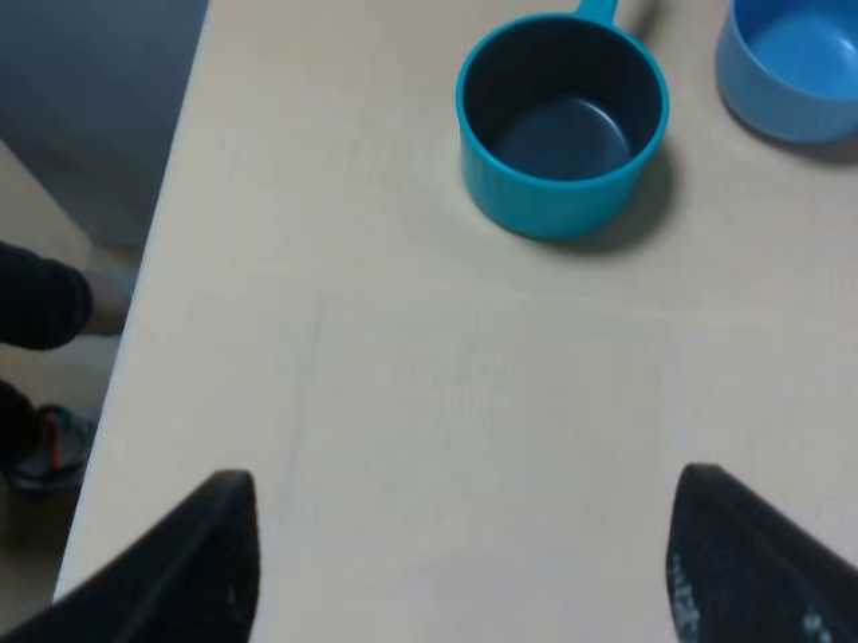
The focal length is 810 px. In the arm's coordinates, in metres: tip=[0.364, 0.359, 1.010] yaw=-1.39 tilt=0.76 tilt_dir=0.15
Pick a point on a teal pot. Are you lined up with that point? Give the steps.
Teal pot: pixel (562, 123)
Spot straight below the gripper: (428, 597)
Offset right in the picture: about 0.082 m
Offset up in the picture: about 0.268 m
Picture right, in the arm's axes = (cos(yaw), sin(yaw)) = (cos(-1.39), sin(-1.39)) = (0.180, -0.984)
Picture up, in the arm's axes = (-sin(yaw), cos(yaw)) = (0.984, 0.180)
Move = offset right * picture right + offset up * picture up = 0.082 * (0.180, -0.984) + 0.268 * (0.984, 0.180) = (0.278, -0.032) m
Goal = tip + move = (0.364, 0.359) + (0.278, -0.032) = (0.642, 0.327) m
Length of the move = sqrt(0.278^2 + (-0.032)^2) = 0.280 m
Lined up (within 0.02 m)? 0.280 >= 0.02, so no
